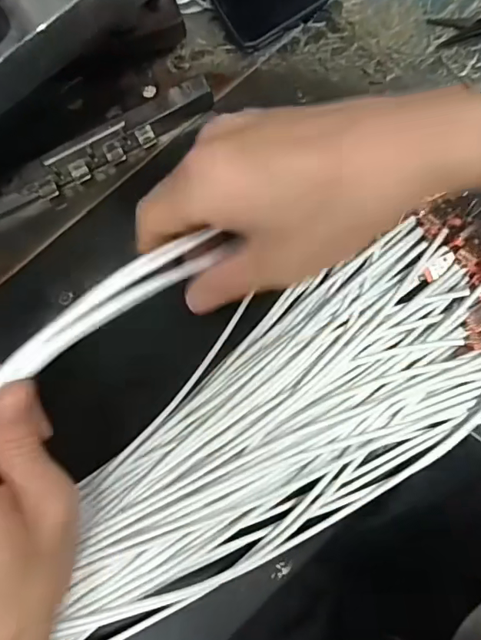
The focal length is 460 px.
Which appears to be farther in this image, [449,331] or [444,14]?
[444,14]

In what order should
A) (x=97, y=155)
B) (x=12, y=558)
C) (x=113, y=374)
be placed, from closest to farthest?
1. (x=12, y=558)
2. (x=97, y=155)
3. (x=113, y=374)

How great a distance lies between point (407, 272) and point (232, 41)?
20.6 centimetres

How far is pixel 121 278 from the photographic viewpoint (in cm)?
20.4

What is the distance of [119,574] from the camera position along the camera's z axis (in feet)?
0.867

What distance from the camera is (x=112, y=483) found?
10.54 inches

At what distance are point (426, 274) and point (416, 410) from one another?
0.264ft

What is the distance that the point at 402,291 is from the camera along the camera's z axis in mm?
274

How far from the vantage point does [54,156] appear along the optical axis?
307 millimetres

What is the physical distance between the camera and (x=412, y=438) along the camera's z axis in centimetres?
26.9

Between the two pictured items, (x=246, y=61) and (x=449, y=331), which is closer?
(x=449, y=331)

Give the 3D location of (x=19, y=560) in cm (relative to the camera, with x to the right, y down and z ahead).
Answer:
(-8.8, 9.6, 19.5)

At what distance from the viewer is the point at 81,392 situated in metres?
0.324

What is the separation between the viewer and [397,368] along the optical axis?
0.269 metres

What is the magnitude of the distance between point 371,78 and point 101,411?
0.300 metres

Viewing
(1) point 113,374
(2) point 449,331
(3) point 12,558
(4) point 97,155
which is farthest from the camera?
(1) point 113,374

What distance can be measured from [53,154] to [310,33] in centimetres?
19.6

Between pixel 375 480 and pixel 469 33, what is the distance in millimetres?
305

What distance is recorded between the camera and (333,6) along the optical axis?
0.320 meters

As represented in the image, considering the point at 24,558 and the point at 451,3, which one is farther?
the point at 451,3

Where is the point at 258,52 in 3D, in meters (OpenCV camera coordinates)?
(0.014, -0.191, 0.323)

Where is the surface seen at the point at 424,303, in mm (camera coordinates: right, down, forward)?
(111, -10, 273)

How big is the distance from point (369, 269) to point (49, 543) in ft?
0.698
